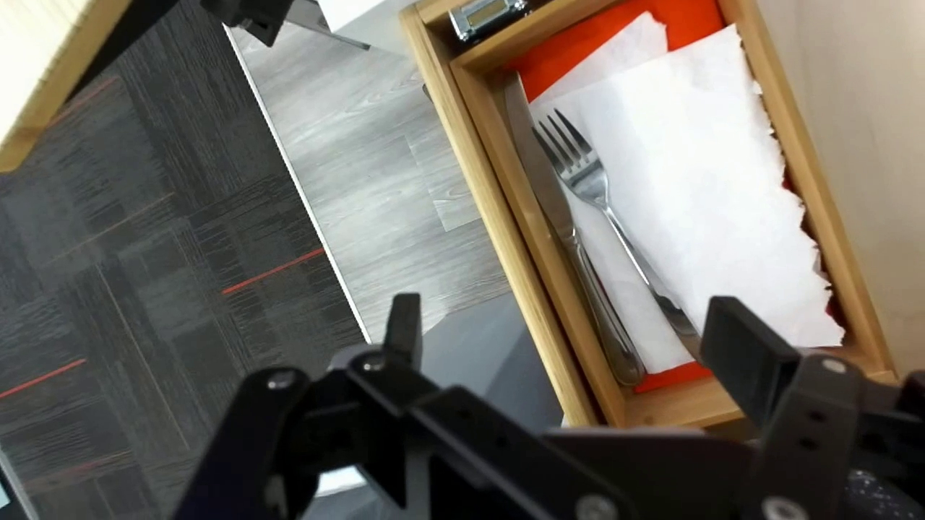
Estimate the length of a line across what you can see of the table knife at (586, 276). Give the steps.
Real span ≈ 22.3 cm
Endpoints: (505, 84), (633, 385)
Span in pixels = √((633 − 505)² + (385 − 84)²) = 327 px
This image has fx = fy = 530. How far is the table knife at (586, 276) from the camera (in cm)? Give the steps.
Distance = focal length × real span ÷ span in pixels = 530 × 22.3 ÷ 327 = 36.1 cm
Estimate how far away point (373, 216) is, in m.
1.211
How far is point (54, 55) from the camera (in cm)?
25.3
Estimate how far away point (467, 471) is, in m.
0.082
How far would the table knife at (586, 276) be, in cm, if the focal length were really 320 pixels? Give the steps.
Distance = focal length × real span ÷ span in pixels = 320 × 22.3 ÷ 327 = 21.8 cm
